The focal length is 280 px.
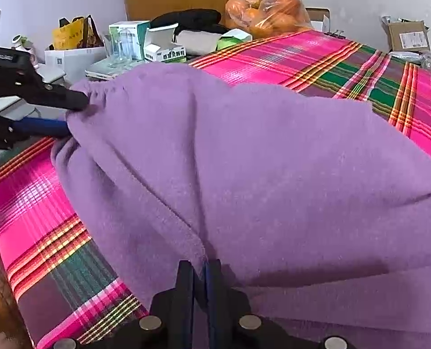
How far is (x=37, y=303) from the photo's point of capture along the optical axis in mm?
130

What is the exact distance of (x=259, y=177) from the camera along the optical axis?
0.168 metres

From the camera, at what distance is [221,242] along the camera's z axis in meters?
0.147

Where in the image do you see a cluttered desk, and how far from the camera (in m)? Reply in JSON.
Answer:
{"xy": [112, 63], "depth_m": 0.818}

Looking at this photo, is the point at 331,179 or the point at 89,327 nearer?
the point at 89,327

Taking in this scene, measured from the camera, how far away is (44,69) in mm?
895

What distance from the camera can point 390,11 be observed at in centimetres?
99.3

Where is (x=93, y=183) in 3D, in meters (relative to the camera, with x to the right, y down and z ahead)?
(-0.088, 0.006, 0.186)

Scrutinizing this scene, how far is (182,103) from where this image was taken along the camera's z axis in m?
0.229

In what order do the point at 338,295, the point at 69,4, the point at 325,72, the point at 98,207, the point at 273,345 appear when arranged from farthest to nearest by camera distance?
the point at 69,4, the point at 325,72, the point at 98,207, the point at 338,295, the point at 273,345

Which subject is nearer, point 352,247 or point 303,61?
point 352,247

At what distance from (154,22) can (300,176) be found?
0.855 m

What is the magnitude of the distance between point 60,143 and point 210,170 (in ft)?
0.508

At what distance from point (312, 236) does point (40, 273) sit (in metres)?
0.171

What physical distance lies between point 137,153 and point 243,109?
8.9 cm

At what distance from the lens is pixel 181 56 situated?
66.6 centimetres

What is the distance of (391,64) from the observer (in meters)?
0.448

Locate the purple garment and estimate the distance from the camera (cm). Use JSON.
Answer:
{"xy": [270, 169], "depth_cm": 17.0}

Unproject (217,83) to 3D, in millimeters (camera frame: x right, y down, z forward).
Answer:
(2, -86, 250)
